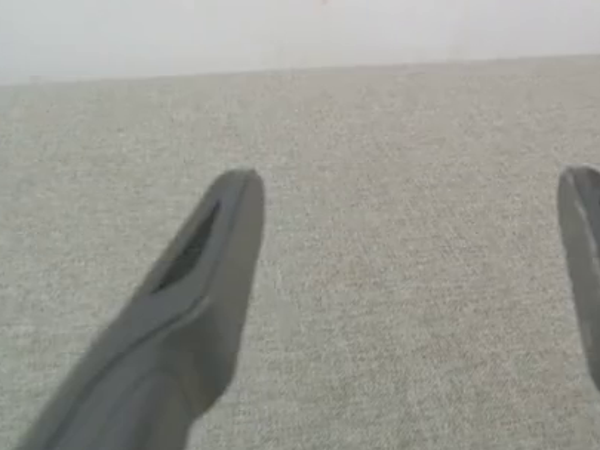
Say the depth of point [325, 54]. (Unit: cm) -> 57.2 cm.
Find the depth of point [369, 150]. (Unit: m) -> 0.316 m.
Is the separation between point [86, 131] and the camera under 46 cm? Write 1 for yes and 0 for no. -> 1
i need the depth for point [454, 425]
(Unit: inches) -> 7.9 in.
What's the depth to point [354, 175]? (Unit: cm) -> 30.0 cm.
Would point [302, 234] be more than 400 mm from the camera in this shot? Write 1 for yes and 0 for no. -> 0
